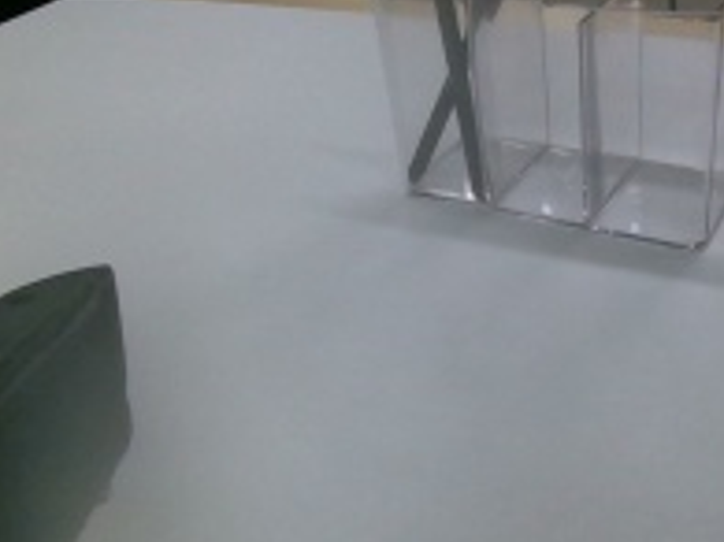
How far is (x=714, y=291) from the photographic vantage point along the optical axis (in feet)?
0.840

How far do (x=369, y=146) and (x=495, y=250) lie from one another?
111mm

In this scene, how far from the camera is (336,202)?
0.348 metres

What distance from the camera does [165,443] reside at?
247mm

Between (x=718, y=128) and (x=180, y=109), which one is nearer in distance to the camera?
(x=718, y=128)

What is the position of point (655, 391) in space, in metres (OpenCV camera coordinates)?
(0.084, 0.035, 0.226)

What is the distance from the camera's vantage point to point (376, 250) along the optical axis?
31.2 centimetres

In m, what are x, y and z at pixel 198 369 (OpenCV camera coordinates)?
(-0.053, 0.032, 0.272)

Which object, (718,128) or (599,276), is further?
(599,276)

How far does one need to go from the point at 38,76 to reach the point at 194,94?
14.4cm

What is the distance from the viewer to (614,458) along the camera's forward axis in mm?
210

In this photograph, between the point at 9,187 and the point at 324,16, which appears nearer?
the point at 9,187

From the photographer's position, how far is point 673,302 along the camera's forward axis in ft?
0.838

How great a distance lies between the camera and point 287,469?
230 mm

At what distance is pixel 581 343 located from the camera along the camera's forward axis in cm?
24.9

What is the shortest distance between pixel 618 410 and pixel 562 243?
8.6 centimetres

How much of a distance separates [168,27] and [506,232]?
39.0 centimetres
